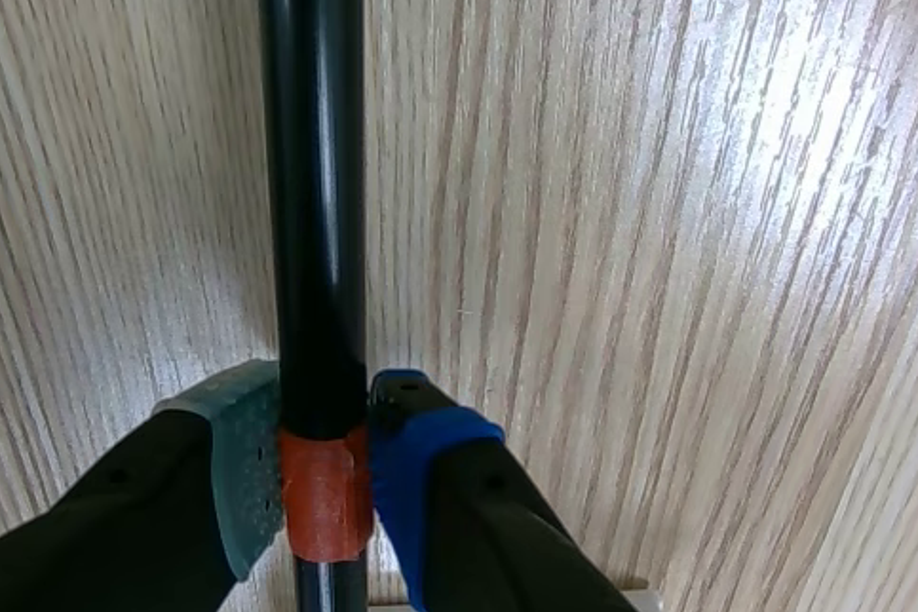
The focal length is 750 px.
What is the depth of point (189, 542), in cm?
8.7
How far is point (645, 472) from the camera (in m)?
0.139
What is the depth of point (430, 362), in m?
0.126
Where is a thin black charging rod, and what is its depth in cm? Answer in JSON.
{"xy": [314, 149], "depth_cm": 8.2}
